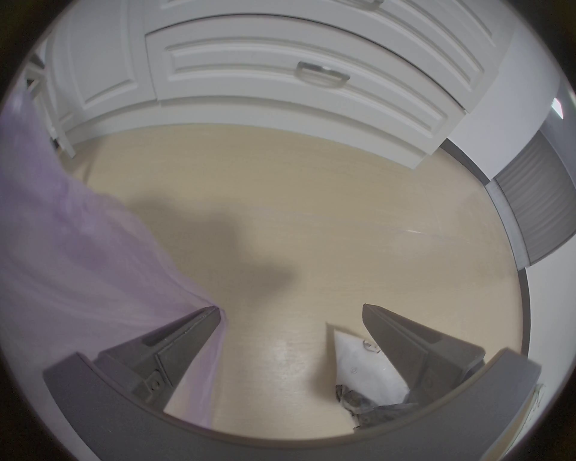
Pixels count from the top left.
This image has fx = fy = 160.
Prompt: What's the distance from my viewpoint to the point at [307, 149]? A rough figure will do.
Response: From the look of it, the point at [307, 149] is 346mm from the camera.

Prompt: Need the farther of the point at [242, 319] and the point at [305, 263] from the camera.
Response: When the point at [242, 319] and the point at [305, 263] are compared by camera distance, the farther is the point at [305, 263].

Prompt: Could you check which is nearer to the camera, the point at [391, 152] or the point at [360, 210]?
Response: Out of the point at [391, 152] and the point at [360, 210], closest to the camera is the point at [360, 210].

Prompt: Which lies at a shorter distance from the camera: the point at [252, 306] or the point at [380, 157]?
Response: Measured from the camera, the closer of the point at [252, 306] and the point at [380, 157] is the point at [252, 306].

